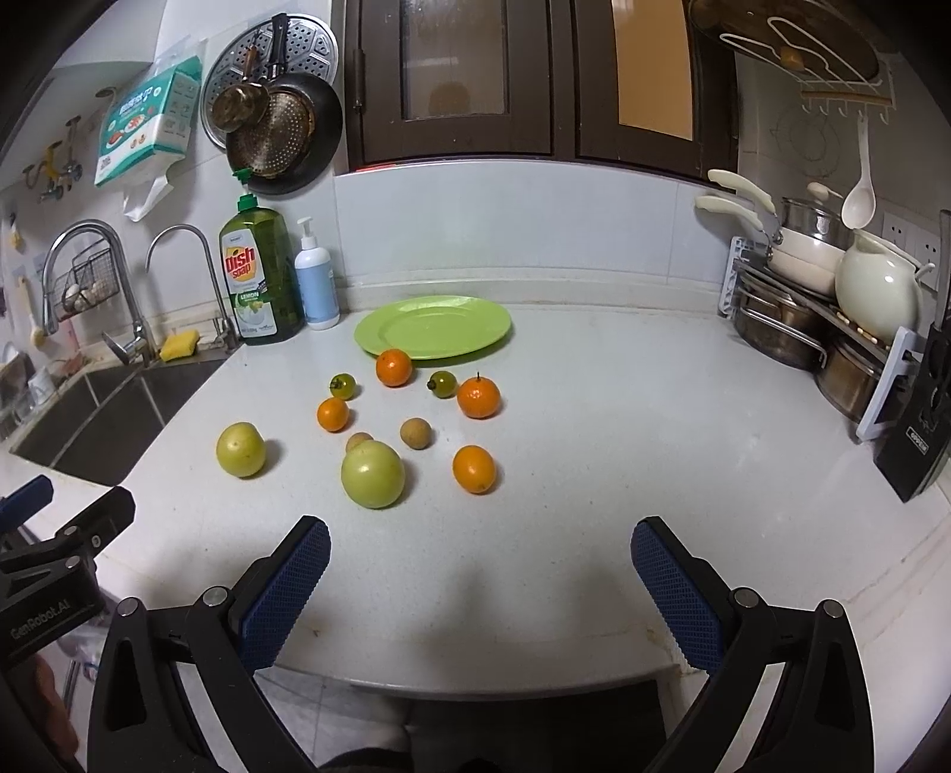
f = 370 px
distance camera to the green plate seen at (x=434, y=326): 53.0cm
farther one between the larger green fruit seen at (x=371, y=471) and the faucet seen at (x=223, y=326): the faucet
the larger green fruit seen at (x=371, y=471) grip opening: 4.8cm
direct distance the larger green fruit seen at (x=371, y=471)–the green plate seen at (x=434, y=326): 32.7cm
